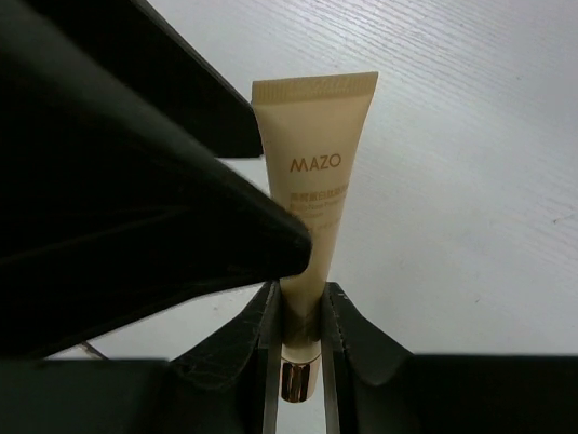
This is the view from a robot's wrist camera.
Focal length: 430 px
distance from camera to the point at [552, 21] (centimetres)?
24.7
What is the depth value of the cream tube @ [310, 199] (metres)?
0.109
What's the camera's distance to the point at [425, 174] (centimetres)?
27.8
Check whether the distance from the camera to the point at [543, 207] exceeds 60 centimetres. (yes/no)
No.
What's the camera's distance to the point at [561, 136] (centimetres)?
24.9
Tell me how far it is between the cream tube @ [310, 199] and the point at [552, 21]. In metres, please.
0.232
